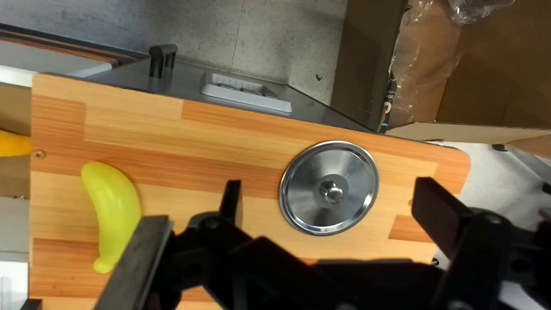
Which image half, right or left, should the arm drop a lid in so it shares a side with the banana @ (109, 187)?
left
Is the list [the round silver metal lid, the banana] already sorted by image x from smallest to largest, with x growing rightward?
no
